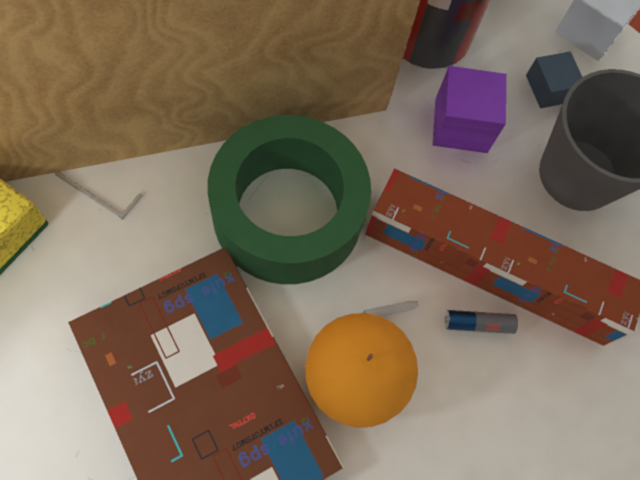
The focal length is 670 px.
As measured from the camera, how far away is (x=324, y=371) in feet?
1.356

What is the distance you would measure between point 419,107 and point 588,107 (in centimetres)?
13.1

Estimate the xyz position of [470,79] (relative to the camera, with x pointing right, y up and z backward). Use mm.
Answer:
(116, 123, -515)

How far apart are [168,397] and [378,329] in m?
0.144

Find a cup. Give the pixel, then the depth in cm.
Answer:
(599,137), 54.1 cm

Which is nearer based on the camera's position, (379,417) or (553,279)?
(379,417)

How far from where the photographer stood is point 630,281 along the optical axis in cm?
46.2

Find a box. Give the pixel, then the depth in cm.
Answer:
[506,259], 46.2 cm

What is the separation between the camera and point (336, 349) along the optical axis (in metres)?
0.414

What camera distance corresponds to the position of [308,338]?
1.572 feet

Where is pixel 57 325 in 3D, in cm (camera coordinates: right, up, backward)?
(-18.4, -6.0, -47.0)

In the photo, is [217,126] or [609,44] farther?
[609,44]

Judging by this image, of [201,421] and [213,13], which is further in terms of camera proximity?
[201,421]

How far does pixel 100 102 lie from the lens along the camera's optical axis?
17.55 inches

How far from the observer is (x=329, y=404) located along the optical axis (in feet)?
1.363

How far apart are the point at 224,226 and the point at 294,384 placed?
0.116 m

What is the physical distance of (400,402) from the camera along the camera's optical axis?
1.365ft

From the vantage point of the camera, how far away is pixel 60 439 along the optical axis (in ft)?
1.452

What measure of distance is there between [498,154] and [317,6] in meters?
0.212
